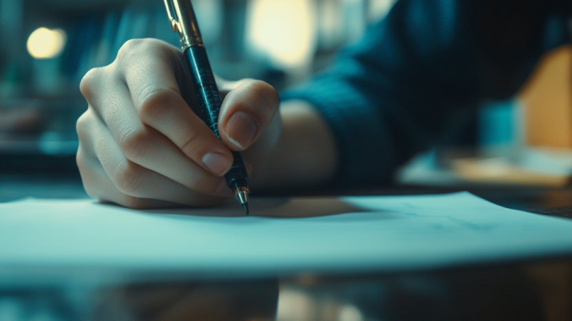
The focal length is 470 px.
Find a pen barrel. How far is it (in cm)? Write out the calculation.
Location: (213, 108)
Opposite edges: (192, 47), (240, 187)
Size in pixels = √((240 - 192)² + (187 - 47)²) = 148 px
Actual size ≈ 6.8 cm
Distance = focal length × actual size / size in pixels = 470 × 6.8 / 148 = 21.6 cm
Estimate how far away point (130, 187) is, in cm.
22.4
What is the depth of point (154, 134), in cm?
21.3
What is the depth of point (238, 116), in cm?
20.2
